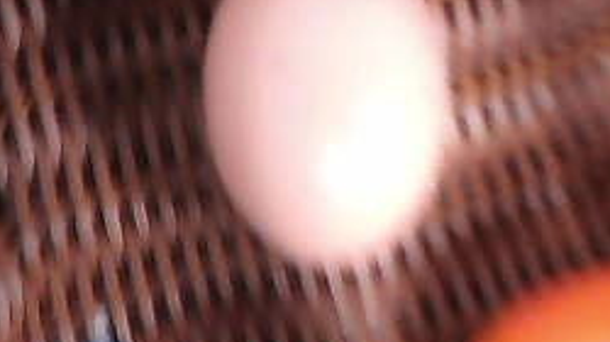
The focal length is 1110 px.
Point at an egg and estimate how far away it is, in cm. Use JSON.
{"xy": [325, 57], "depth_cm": 18.5}
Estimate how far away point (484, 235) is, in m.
0.226
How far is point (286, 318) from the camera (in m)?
0.220
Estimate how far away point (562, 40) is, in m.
0.232
